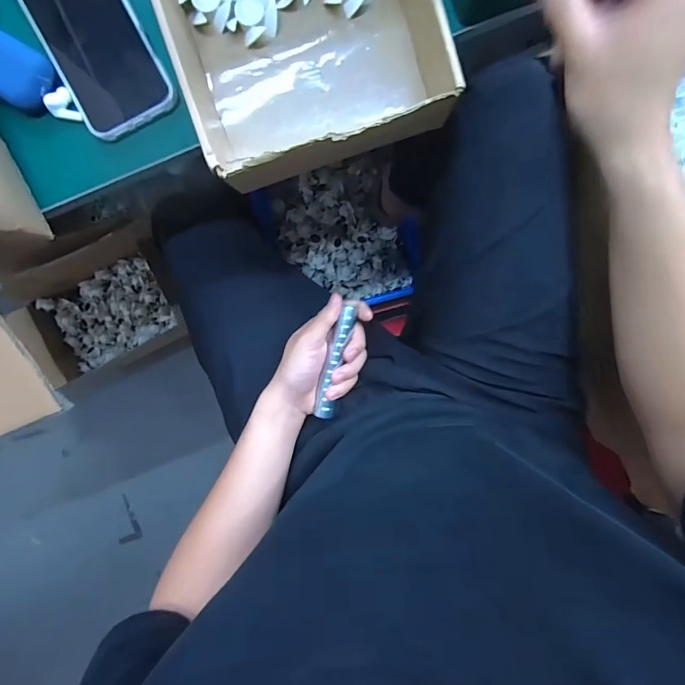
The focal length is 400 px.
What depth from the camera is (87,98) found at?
351 millimetres

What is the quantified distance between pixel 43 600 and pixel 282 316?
4.714ft

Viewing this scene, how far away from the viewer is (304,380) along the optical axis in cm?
43.8

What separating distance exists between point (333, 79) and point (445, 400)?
33.6cm

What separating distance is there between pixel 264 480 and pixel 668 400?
380 millimetres

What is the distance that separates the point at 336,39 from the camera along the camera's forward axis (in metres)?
0.337

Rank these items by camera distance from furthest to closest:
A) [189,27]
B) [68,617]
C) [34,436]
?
[68,617] → [34,436] → [189,27]

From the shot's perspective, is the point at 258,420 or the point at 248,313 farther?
the point at 248,313

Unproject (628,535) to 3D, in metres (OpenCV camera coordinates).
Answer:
(0.157, 0.105, 0.222)

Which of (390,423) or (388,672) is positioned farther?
(390,423)

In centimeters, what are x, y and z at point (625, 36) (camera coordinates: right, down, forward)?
(17.0, -18.5, 22.3)

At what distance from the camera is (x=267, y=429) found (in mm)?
449

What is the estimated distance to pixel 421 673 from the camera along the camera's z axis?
8.15 inches

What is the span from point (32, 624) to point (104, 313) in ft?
3.711

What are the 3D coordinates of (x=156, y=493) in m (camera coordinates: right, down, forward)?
(-0.551, 0.442, 1.249)

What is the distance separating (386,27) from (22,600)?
1.826 meters

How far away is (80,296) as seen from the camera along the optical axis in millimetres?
1002

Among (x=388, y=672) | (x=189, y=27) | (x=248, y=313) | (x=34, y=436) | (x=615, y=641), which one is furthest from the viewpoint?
(x=34, y=436)

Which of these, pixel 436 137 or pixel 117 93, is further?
pixel 436 137

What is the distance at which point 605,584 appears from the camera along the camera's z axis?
0.664 ft

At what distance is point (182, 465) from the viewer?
1274 millimetres

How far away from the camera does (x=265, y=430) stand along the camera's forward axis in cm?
44.9

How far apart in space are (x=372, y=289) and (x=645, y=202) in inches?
28.72
